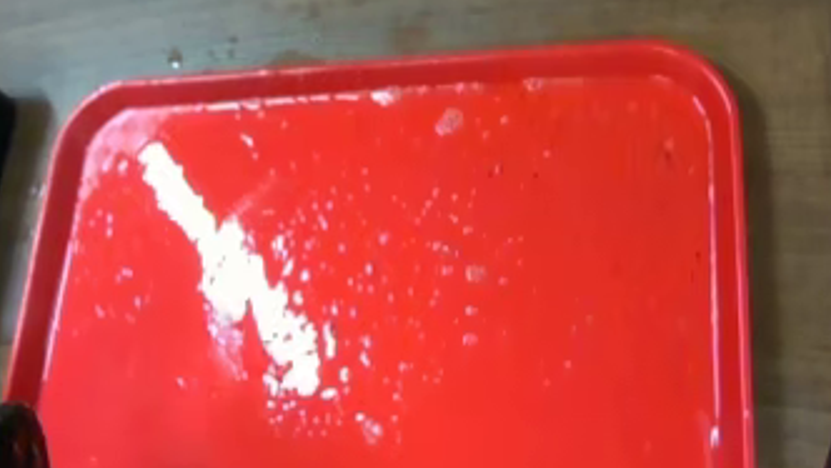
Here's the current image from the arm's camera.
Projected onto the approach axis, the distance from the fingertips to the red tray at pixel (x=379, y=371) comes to 0.256 m.
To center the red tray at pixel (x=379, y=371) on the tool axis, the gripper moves 0.030 m left and 0.204 m down.
